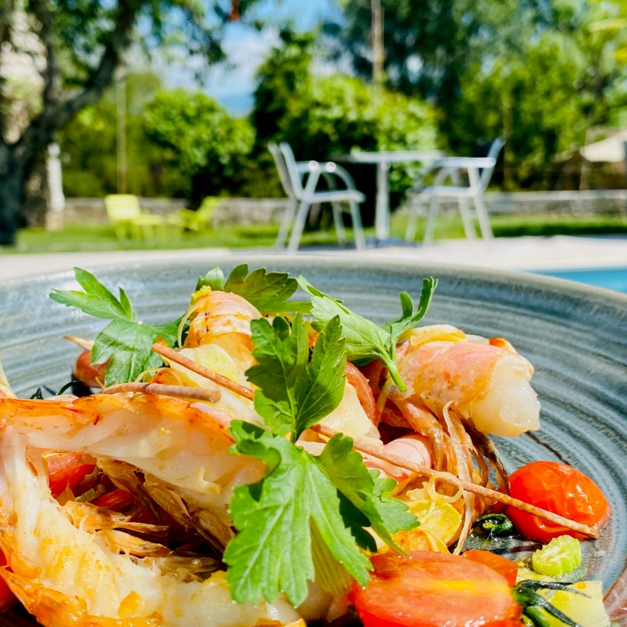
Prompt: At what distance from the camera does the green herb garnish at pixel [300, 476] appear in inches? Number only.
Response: 8.2

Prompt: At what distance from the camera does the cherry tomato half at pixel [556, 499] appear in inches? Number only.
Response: 10.5

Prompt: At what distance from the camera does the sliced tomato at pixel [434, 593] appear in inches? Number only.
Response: 8.6

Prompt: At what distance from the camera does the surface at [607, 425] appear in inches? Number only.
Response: 11.4

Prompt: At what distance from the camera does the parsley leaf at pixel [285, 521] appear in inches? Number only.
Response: 8.1

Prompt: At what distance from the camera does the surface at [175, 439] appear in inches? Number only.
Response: 8.7

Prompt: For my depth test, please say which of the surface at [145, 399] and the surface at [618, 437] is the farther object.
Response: surface at [618, 437]

